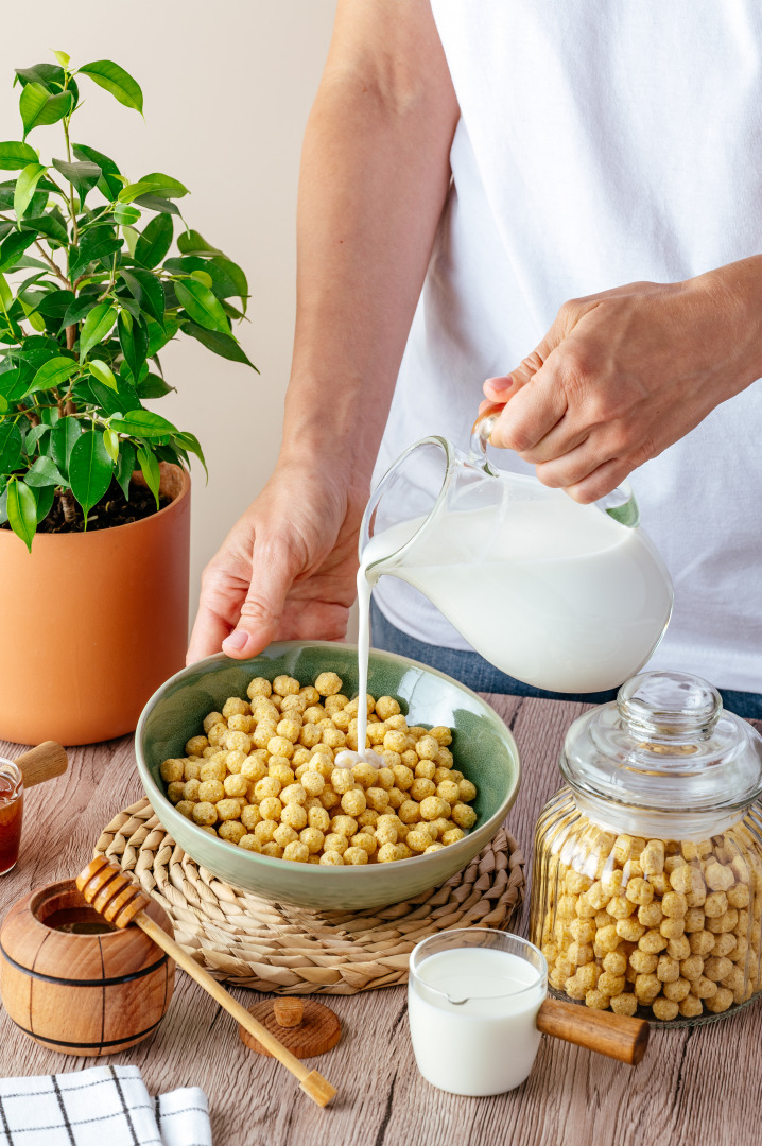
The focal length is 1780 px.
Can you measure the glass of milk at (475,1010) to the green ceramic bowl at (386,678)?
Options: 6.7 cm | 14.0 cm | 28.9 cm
28.9 cm
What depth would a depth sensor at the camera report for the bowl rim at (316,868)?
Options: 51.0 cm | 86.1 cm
86.1 cm
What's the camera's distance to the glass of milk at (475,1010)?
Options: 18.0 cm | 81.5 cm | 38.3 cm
81.5 cm
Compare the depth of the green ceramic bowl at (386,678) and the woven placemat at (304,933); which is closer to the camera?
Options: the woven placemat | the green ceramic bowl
the woven placemat
